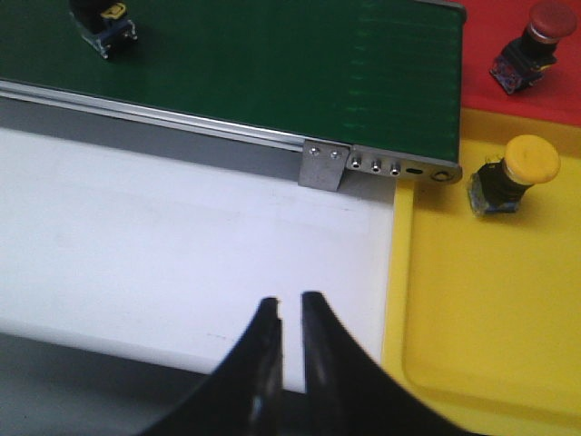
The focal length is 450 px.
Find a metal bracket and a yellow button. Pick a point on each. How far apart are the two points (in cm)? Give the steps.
Metal bracket: at (323, 158), depth ≈ 33.0 cm
Yellow button: at (531, 158), depth ≈ 31.0 cm
Gap in the image plane ≈ 14.1 cm
Depth gap = 33.0 - 31.0 = 2.0 cm
Total distance = √(gap in the image plane² + depth gap²) = √(14.1² + 2.0²) = 14.2 cm
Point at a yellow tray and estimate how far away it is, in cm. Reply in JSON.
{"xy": [483, 326], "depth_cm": 33.5}
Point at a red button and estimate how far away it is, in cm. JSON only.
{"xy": [554, 18], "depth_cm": 36.1}
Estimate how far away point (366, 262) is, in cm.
35.4
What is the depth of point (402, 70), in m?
0.345
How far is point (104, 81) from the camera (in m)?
0.327
